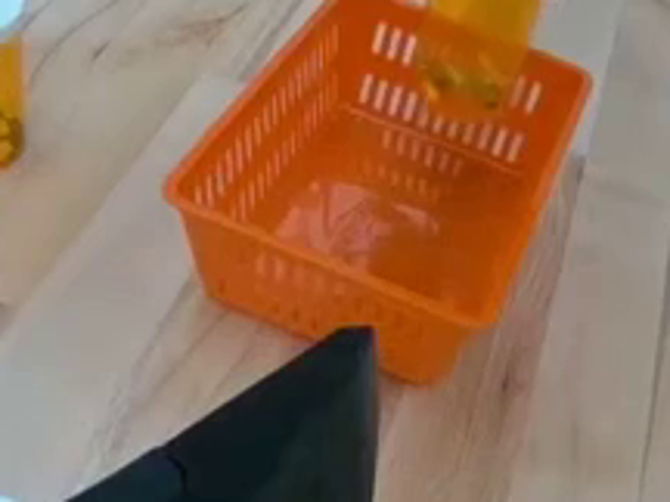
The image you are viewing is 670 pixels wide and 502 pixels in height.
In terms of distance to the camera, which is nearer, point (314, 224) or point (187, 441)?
point (187, 441)

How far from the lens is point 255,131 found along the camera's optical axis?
0.366 meters

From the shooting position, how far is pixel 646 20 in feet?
1.788

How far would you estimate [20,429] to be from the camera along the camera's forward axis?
1.077ft

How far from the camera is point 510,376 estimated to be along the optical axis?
36.4cm

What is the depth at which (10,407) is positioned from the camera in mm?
333

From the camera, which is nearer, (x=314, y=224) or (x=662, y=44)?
(x=314, y=224)

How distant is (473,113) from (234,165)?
0.335 ft

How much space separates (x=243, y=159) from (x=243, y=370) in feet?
0.242

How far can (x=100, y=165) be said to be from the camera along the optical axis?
410 mm

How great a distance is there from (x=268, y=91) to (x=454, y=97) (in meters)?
0.074

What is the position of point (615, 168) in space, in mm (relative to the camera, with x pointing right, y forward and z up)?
(131, 453, 38)

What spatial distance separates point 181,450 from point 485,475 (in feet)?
0.890

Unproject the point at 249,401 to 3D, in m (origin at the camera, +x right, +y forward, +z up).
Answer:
(-0.007, 0.088, -0.013)

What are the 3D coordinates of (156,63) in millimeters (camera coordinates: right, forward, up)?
(-77, 457, 84)

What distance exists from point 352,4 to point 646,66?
0.183m

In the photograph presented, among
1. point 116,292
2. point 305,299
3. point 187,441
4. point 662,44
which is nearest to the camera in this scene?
point 187,441

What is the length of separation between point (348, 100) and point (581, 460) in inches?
7.42

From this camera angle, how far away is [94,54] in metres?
0.456

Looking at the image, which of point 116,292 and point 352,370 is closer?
point 352,370

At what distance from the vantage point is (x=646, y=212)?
0.435 metres

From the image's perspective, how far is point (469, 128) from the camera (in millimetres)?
434

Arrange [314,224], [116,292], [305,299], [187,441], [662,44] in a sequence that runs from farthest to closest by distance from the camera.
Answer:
[662,44] > [314,224] > [116,292] > [305,299] > [187,441]
